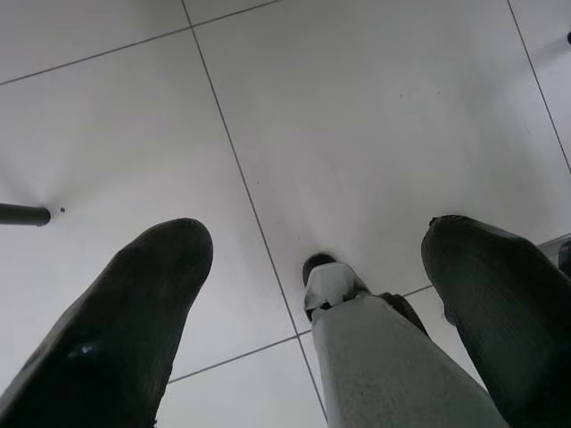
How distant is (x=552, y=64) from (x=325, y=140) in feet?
1.425

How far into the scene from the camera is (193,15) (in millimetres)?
630

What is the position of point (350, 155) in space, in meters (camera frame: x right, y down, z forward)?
(0.108, -0.099, 0.628)

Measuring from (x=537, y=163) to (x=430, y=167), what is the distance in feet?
0.639

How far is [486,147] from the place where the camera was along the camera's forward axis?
25.01 inches

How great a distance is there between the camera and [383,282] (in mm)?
621

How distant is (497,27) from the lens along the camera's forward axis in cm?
65.0

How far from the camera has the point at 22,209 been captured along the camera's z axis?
1.870ft

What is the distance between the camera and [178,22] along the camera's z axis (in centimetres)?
61.6

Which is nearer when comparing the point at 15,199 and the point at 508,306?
the point at 508,306

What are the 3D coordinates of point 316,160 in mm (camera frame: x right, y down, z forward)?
(49, -89, 626)

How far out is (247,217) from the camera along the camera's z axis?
0.621 meters

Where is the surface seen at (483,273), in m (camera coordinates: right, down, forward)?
(0.040, 0.012, 0.074)

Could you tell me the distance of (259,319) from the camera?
2.027 feet

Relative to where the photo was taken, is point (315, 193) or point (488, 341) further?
point (315, 193)

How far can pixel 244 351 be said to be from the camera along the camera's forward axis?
61.6cm

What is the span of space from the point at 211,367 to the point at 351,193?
15.03 inches

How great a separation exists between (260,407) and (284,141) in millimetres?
455

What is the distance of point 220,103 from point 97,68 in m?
0.226

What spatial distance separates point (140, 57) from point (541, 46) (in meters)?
0.709

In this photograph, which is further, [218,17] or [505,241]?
[218,17]
